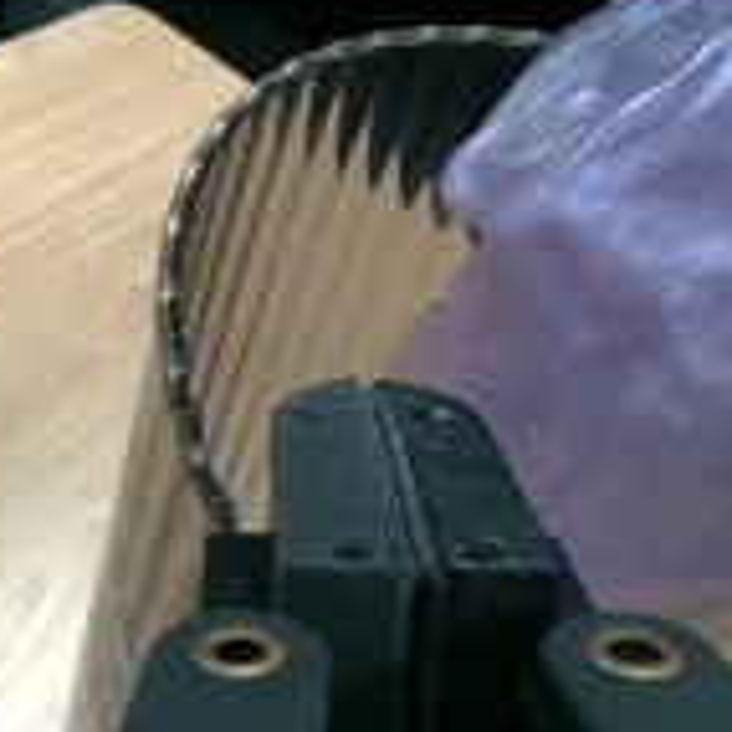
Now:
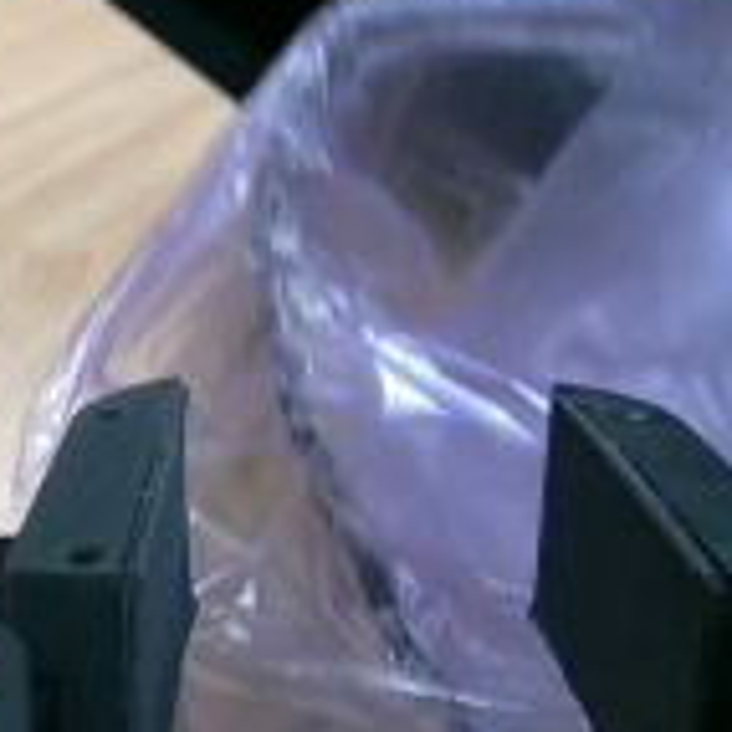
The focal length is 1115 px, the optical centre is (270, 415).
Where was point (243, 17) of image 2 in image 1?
hidden
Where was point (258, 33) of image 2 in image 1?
hidden
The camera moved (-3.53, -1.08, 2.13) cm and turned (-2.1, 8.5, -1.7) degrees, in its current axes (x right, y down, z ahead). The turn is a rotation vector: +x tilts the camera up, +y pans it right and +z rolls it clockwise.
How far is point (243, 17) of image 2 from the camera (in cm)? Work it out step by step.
Same point in image 1: hidden, so can't triangulate
Estimated depth ≈ 142.4 cm
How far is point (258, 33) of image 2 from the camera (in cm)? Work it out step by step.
Same point in image 1: hidden, so can't triangulate
Estimated depth ≈ 142.3 cm
